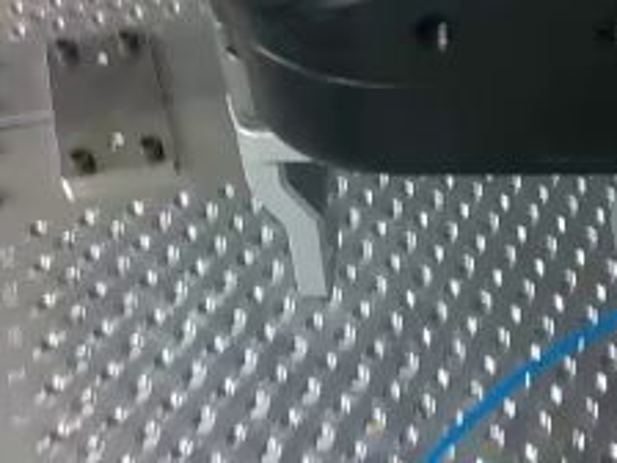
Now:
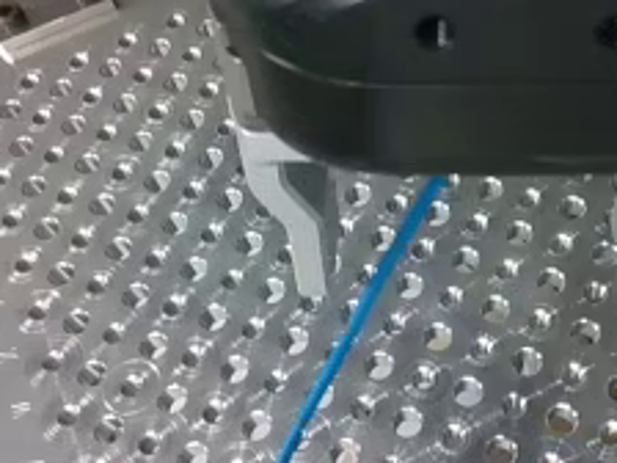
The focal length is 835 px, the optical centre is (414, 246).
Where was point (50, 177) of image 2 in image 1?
[90, 313]
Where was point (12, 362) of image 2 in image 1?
out of view
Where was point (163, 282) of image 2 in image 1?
[174, 429]
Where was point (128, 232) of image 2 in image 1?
[150, 376]
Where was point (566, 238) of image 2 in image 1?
[529, 455]
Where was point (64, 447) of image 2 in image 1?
out of view
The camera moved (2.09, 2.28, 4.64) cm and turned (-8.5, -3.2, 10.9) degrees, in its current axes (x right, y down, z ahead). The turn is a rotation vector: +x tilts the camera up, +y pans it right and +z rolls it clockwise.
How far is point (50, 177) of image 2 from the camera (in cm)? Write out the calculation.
Same point in image 1: (90, 313)
Lens distortion: small
Without the rotation = (90, 313) rotated by (8.5, 3.2, -10.9) degrees = (150, 244)
Disparity in x = 150 - 50 = 100 px
Pixels from centre = 150 - 414 = -264 px
Depth = (focal length · move right - pixels from centre · move ahead) / disparity = (835 · 2.09 - (-264) · 4.64) / 100 = (1745.15 - (-1224.96)) / 100 = 2970.11 / 100 = 29.7 cm
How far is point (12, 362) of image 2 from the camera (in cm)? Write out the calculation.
Same point in image 1: out of view, so can't triangulate
Estimated depth ≈ 26.6 cm
